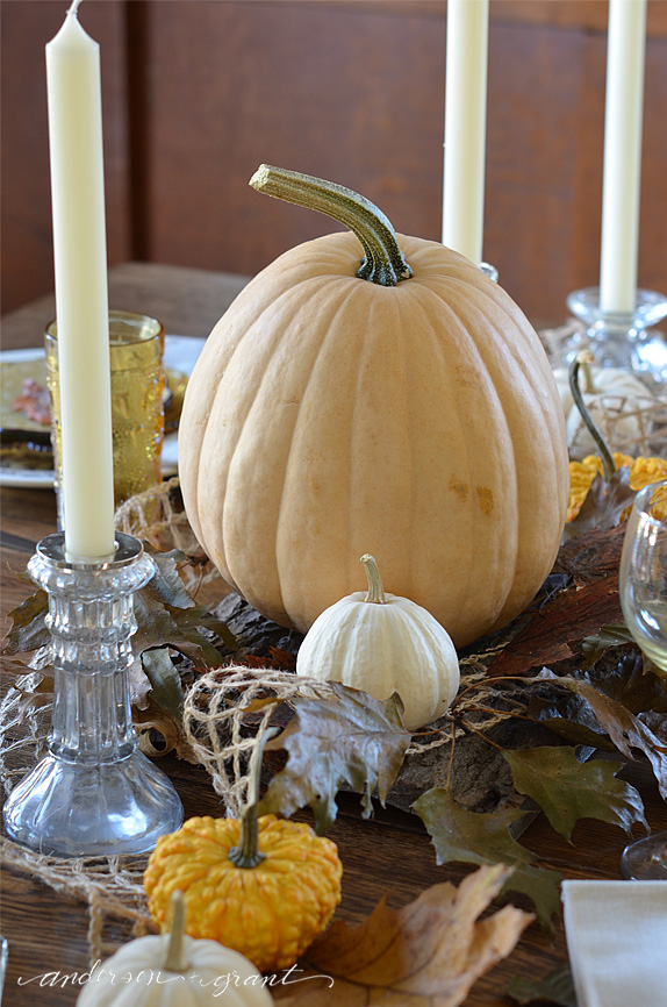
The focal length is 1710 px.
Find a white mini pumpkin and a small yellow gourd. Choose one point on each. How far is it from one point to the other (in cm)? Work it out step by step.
White mini pumpkin: pixel (174, 973), depth ≈ 63.5 cm
Small yellow gourd: pixel (249, 883), depth ≈ 67.9 cm
Offset across the image ≈ 3.5 cm
Depth offset = 67.9 - 63.5 = 4.4 cm
Distance = √(offset across the image² + depth offset²) = √(3.5² + 4.4²) = 5.6 cm
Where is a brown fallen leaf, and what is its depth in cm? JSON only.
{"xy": [410, 950], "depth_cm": 67.7}
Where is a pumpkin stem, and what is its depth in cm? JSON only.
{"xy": [345, 213], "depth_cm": 85.9}
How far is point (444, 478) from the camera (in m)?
0.861
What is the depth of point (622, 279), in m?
1.427
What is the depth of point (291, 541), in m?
0.878
